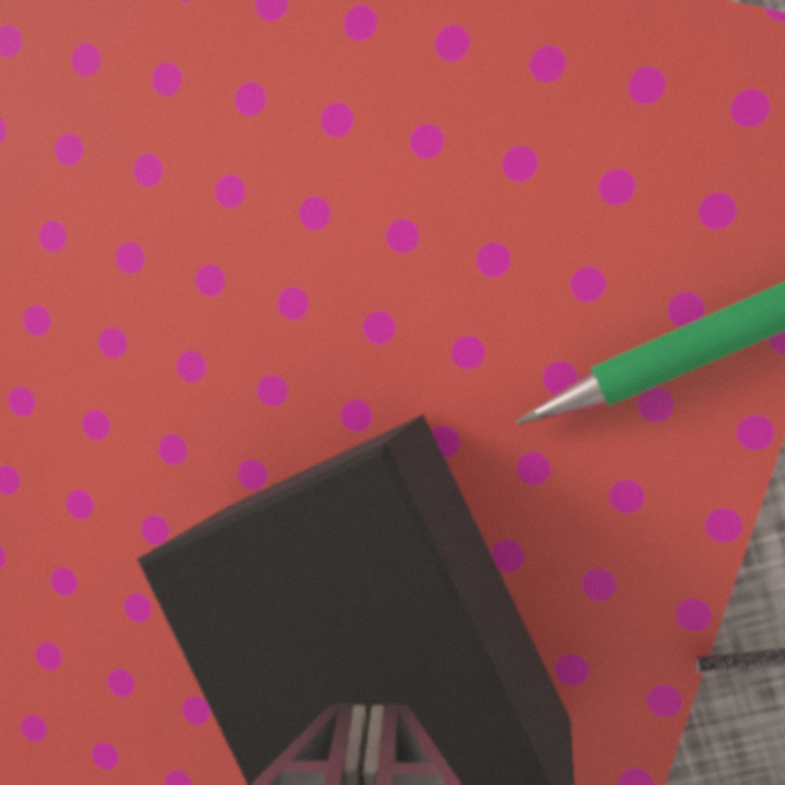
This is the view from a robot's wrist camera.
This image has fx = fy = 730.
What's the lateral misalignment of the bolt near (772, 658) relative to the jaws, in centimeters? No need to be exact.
From here, 9 centimeters to the right.
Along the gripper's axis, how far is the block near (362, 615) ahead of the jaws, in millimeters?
Still 16 millimeters.
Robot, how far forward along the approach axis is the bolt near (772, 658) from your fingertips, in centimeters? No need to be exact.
Approx. 4 centimeters.
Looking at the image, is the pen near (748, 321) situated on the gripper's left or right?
My answer: right.
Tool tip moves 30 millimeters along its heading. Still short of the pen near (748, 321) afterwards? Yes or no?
Yes.
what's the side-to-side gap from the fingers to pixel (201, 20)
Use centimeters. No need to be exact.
Estimate: 5 centimeters to the left.
